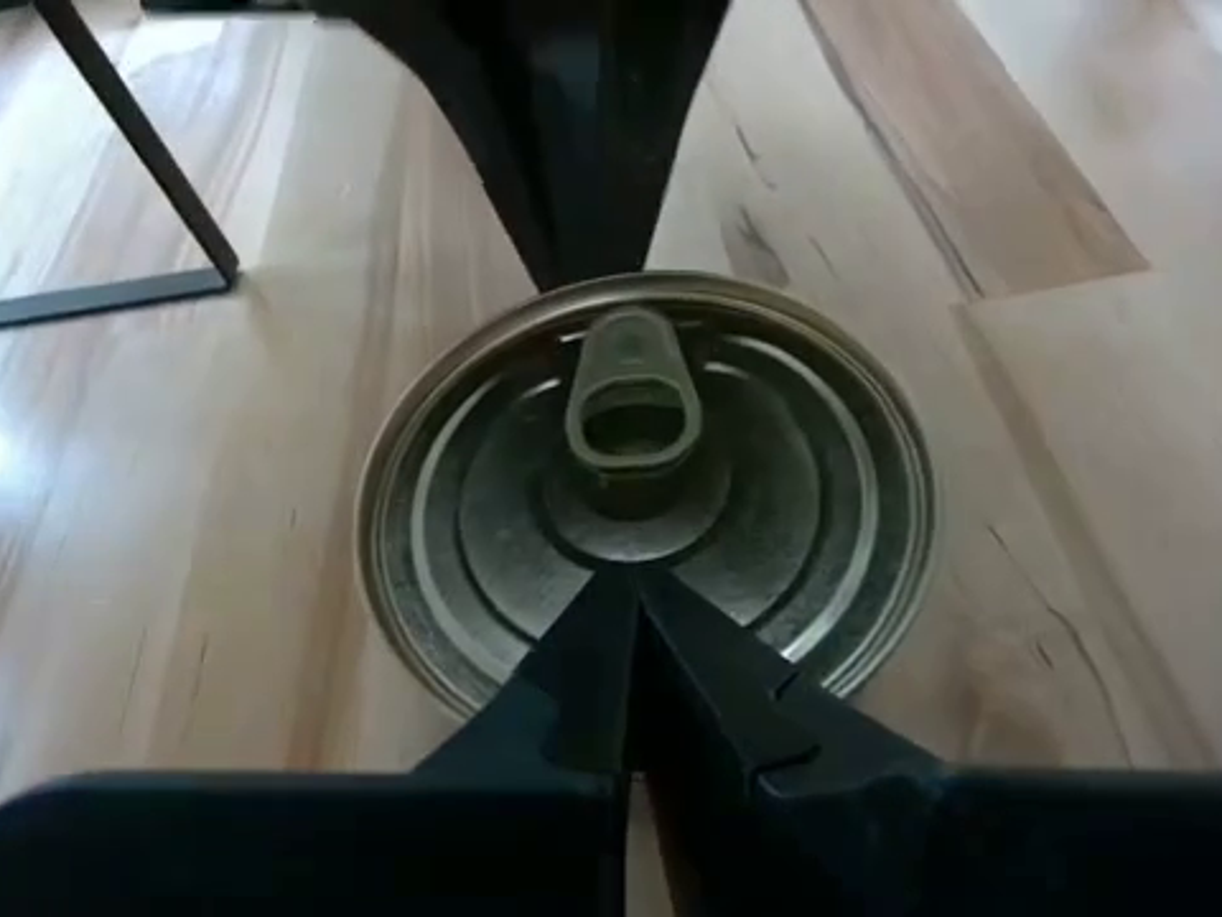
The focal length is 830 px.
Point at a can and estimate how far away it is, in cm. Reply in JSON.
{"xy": [793, 533], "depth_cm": 11.9}
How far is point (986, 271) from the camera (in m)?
0.190
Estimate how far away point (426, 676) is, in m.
0.117
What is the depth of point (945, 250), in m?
0.196
